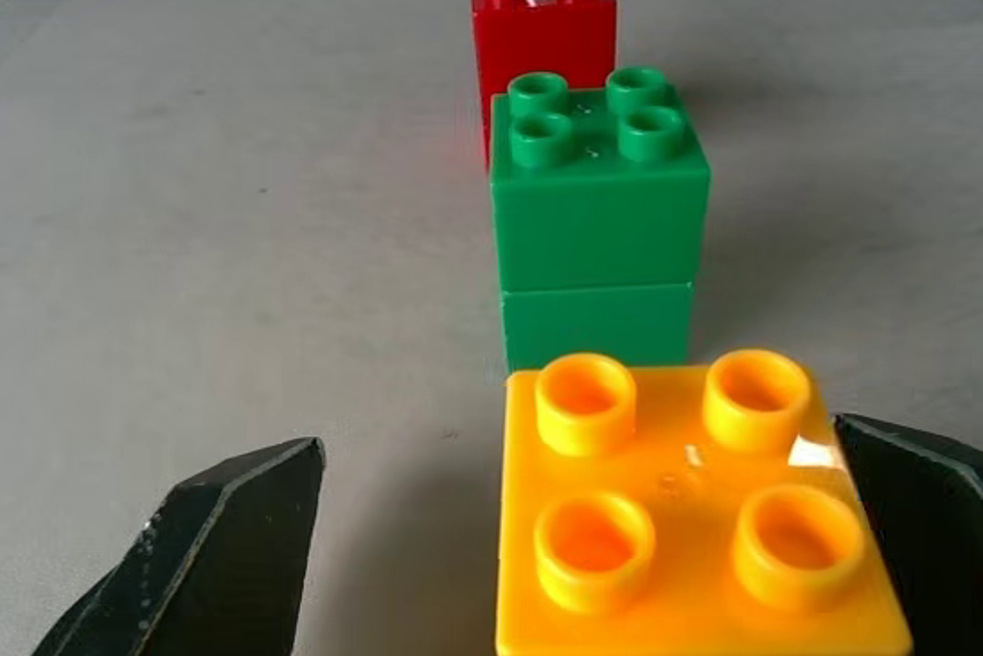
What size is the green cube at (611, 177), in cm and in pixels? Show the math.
Real size ≈ 3.1 cm
Edges: (491, 184), (708, 173)
Size in the image = sqrt((708 - 491)^2 + (184 - 173)^2) = 217 px
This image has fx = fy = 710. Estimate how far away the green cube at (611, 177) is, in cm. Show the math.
Distance = focal length * real size / size in the image = 710 * 3.1 / 217 = 10.1 cm
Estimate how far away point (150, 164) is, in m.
0.189
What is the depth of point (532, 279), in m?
0.112
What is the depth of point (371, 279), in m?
0.148
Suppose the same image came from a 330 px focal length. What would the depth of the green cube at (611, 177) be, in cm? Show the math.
Distance = focal length * real size / size in the image = 330 * 3.1 / 217 = 4.7 cm
